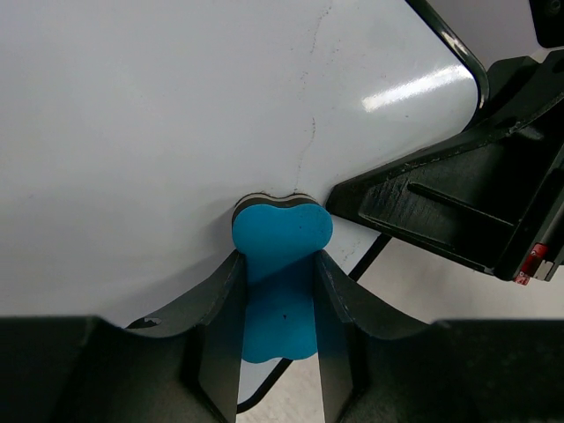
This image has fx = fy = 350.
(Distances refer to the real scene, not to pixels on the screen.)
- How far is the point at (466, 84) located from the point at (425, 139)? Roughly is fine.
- 0.03 m
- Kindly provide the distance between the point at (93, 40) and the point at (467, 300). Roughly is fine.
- 0.36 m
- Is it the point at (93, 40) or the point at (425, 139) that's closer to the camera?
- the point at (93, 40)
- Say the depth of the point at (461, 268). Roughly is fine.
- 0.35 m
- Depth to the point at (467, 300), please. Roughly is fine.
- 0.34 m
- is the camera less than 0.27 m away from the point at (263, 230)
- yes
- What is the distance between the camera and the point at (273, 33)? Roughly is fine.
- 0.12 m
